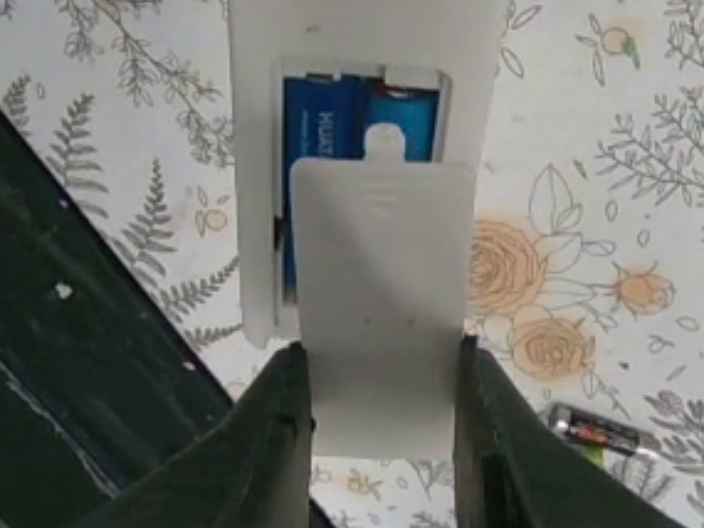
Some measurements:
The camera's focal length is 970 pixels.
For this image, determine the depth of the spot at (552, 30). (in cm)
It's about 28.1 centimetres away.

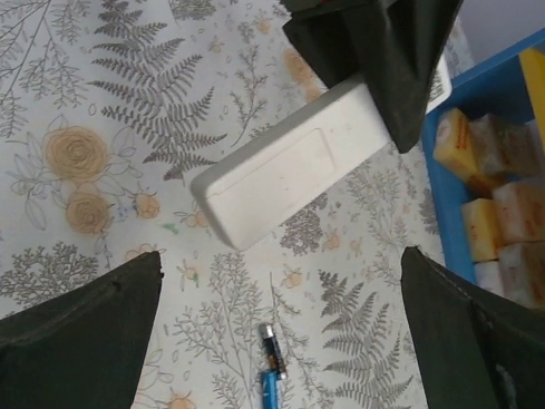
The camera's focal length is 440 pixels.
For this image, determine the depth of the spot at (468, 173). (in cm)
It's about 50.8 centimetres away.

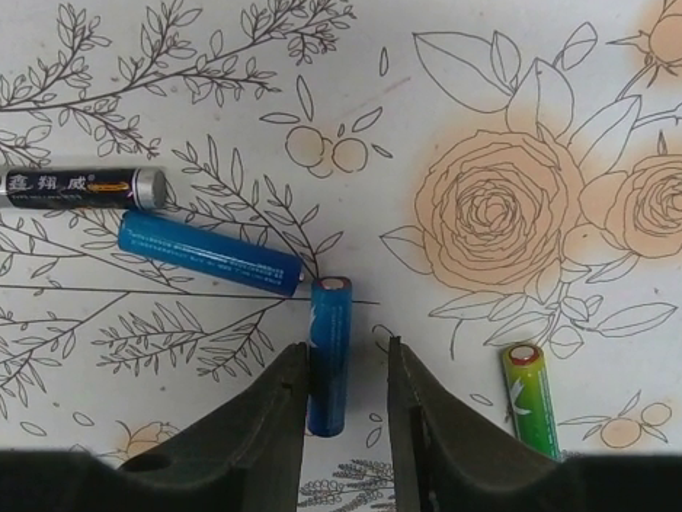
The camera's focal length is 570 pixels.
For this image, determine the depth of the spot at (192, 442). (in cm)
It's about 8.3 centimetres away.

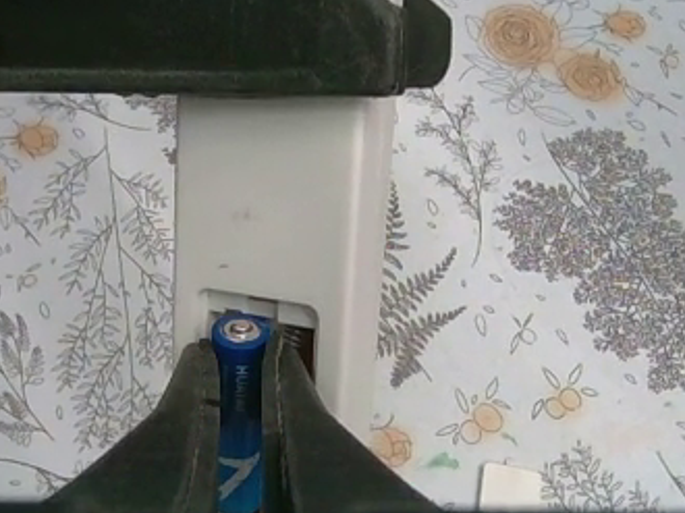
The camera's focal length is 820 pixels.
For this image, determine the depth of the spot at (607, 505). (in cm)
It's about 34.3 centimetres away.

